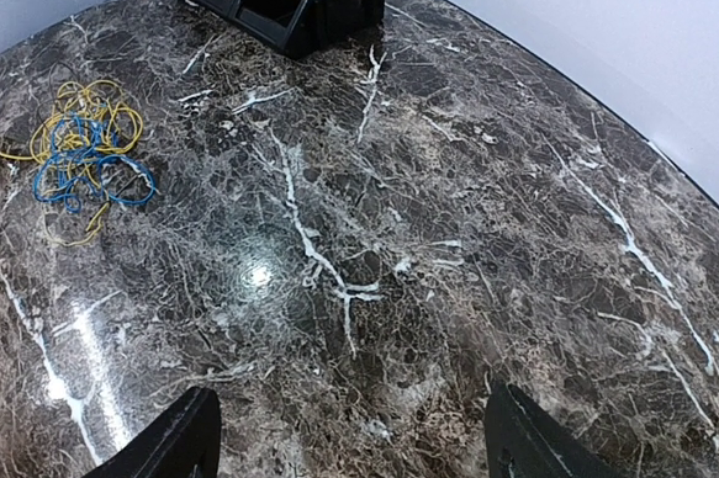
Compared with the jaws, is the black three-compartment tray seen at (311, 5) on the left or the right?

Left.

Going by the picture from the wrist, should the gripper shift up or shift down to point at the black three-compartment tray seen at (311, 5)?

Up.

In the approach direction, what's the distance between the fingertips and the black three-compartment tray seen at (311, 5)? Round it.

Approx. 0.40m.

